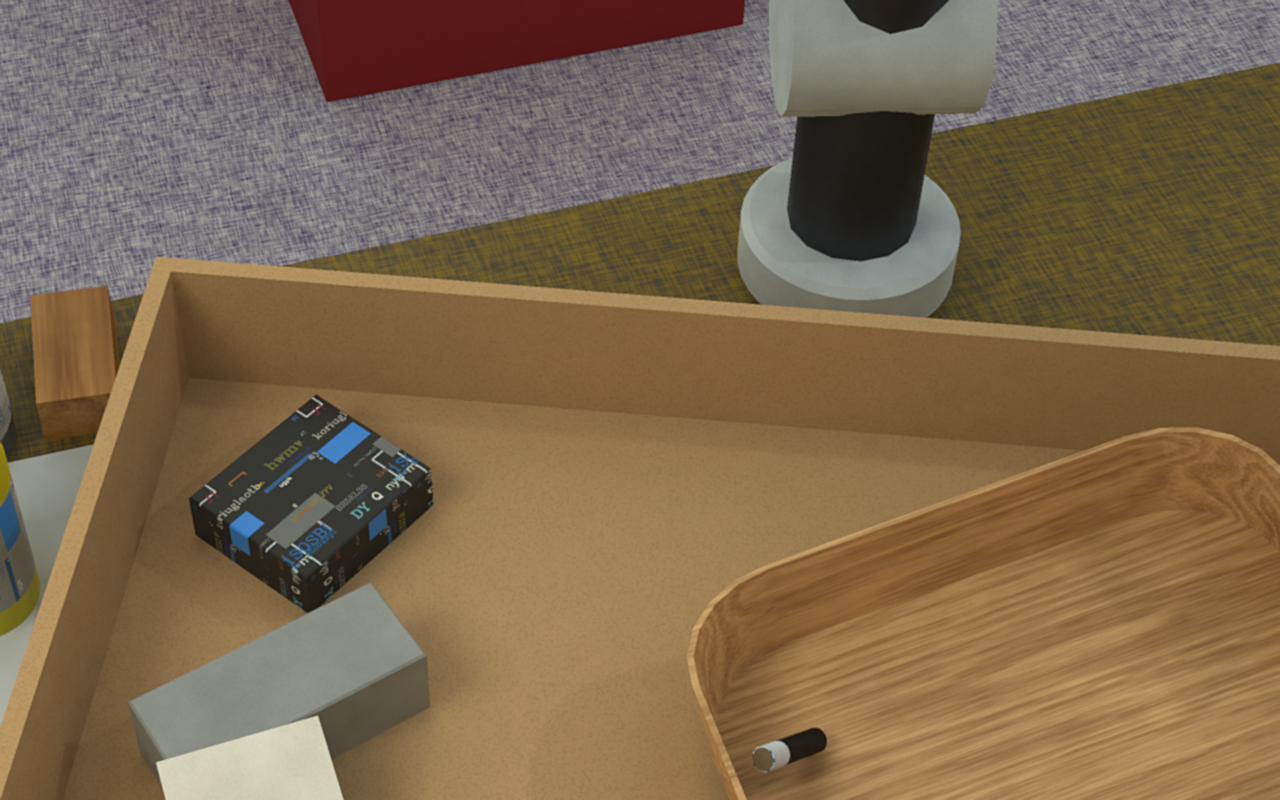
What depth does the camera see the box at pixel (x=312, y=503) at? 97.7 cm
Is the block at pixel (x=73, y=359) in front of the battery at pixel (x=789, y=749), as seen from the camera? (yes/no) no
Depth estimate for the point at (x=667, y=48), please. 232.2 cm
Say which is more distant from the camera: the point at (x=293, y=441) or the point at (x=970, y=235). the point at (x=970, y=235)
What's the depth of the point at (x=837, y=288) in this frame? 107.6 cm
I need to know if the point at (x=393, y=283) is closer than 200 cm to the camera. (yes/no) yes
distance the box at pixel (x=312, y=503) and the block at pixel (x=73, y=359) 15.2 cm
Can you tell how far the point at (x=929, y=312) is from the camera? 110.6 cm
